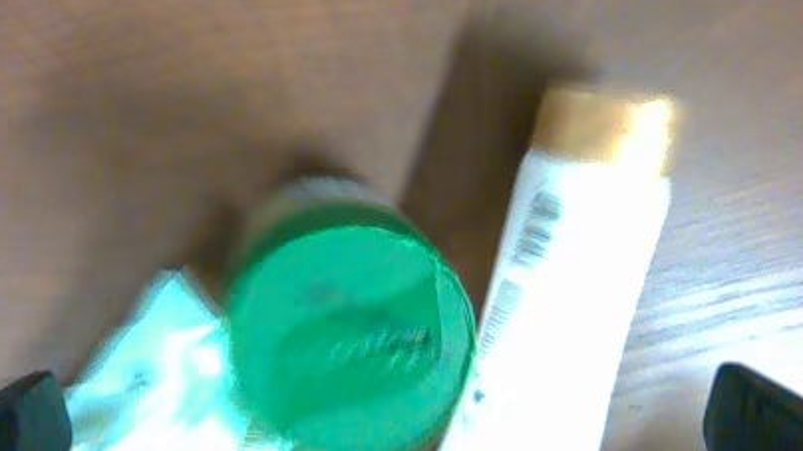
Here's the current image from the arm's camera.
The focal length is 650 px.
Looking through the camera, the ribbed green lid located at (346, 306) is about 0.161 metres away.
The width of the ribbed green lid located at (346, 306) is 0.061 metres.
